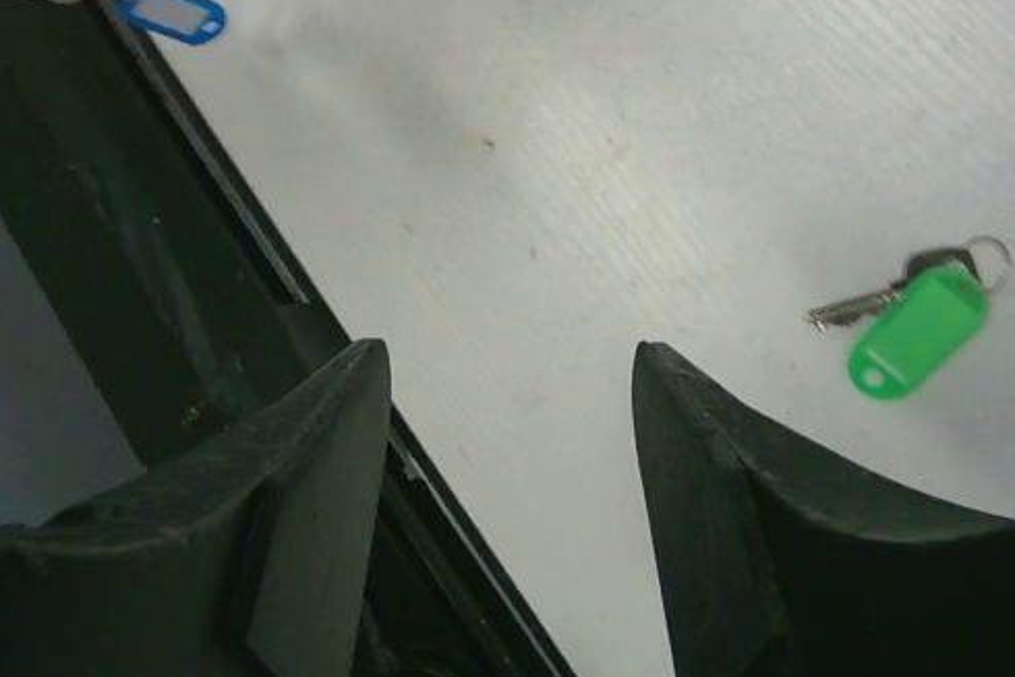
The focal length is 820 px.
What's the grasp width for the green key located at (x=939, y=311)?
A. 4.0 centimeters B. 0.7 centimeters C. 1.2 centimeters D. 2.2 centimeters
D.

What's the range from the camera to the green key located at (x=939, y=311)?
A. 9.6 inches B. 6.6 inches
A.

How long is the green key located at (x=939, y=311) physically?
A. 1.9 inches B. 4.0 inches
A.

